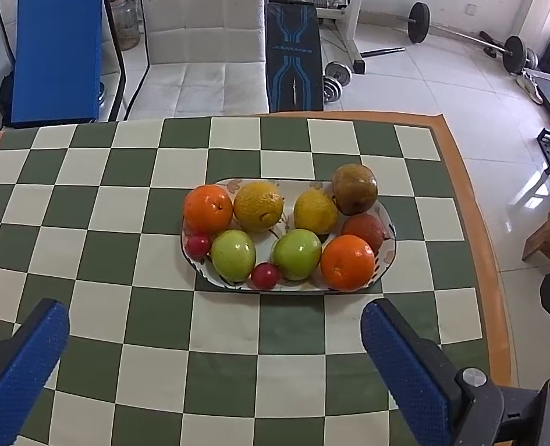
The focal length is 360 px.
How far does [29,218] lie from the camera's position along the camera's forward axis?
44.5 cm

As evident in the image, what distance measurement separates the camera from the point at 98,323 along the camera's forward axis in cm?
39.0

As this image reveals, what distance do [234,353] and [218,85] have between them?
2.920 feet

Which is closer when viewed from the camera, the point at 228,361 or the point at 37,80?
the point at 228,361

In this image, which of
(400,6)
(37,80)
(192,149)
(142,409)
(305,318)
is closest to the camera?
(142,409)

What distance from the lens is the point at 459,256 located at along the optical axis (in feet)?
1.593

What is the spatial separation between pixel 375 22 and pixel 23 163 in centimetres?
242.8

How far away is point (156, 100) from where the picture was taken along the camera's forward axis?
3.268 ft

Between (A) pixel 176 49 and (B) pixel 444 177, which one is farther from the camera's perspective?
(A) pixel 176 49

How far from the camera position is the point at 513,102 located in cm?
194.0

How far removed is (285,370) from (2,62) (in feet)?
4.152

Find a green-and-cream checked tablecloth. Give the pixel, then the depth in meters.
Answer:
(152,354), 0.382 meters

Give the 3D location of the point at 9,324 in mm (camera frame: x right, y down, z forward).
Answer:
(-346, 146, 365)

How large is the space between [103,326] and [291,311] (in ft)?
0.760

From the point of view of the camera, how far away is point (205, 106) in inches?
39.35

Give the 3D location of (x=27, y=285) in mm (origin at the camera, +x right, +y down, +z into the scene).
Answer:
(-330, 93, 396)

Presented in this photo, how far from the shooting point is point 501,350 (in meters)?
0.416

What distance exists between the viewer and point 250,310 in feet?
1.389
